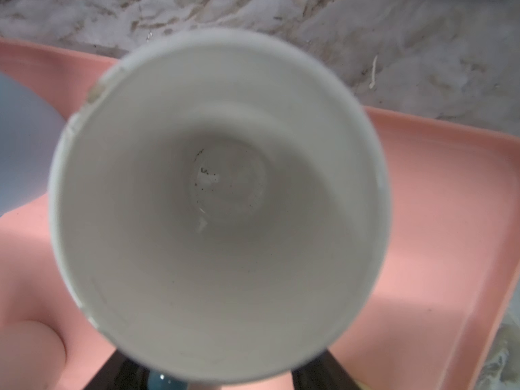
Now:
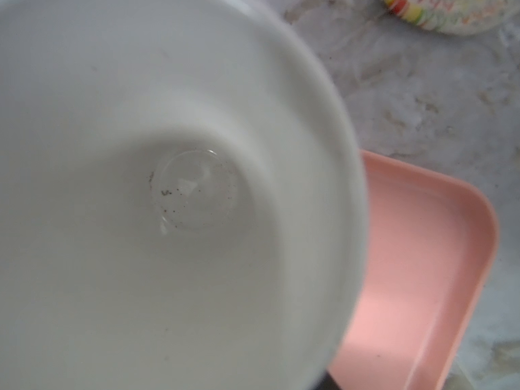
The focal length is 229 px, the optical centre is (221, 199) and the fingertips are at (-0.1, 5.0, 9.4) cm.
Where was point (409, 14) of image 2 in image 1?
out of view
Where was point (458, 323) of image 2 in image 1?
[511, 274]
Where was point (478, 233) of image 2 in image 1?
out of view
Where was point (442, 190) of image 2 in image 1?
[492, 146]
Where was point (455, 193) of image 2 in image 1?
[505, 149]
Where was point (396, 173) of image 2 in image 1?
[443, 134]
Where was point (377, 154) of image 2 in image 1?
[423, 117]
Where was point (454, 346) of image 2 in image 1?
[506, 298]
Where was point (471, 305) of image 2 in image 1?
out of view
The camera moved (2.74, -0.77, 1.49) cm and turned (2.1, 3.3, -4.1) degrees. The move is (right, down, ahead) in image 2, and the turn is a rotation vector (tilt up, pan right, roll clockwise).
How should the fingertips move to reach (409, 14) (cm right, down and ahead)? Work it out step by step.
In image 1: out of view, so can't triangulate
Depth by eye ≈ 12.5 cm
Right of the camera ≈ 10.3 cm
Down from the camera ≈ -9.5 cm
From the fingertips = (right, down, depth) - fingertips = (10.3, -9.5, 12.5) - (-0.1, 5.0, 9.4) = (10.4, -14.5, 3.1) cm
Between the fingers? no
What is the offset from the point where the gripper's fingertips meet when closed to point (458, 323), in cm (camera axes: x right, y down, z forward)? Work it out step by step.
In image 1: (511, 274)
Lens distortion: small, but non-square pixels can throw off triangulation
Depth by eye ≈ 13.8 cm
Right of the camera ≈ 14.3 cm
Down from the camera ≈ 7.0 cm
From the fingertips = (right, down, depth) - fingertips = (14.3, 7.0, 13.8) - (-0.1, 5.0, 9.4) = (14.4, 2.0, 4.4) cm
Between the fingers? no
